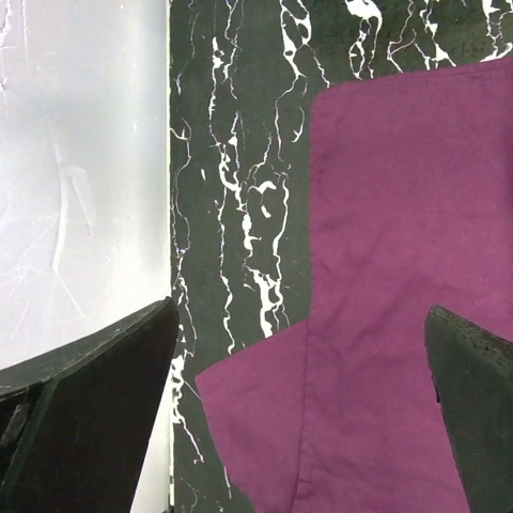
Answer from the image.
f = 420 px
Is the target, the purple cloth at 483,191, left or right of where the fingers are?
right
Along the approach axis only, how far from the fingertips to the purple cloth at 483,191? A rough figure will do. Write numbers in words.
thirteen centimetres
